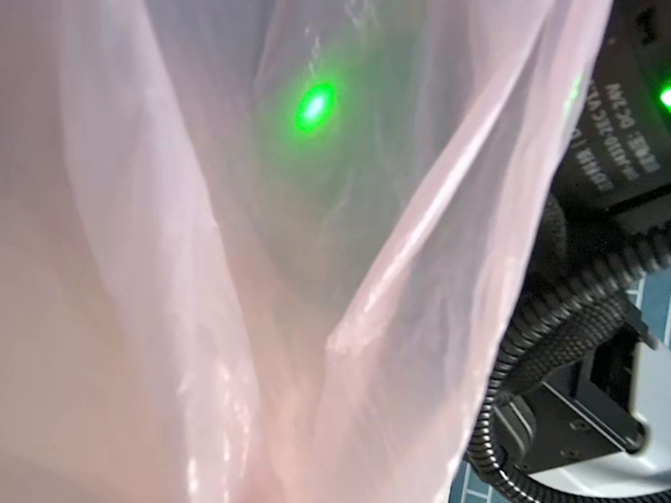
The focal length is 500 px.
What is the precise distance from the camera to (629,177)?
0.348ft

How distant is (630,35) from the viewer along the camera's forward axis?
0.093m

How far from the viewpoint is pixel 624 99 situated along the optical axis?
97mm

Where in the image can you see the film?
(74, 237)

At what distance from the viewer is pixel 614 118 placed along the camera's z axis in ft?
0.326
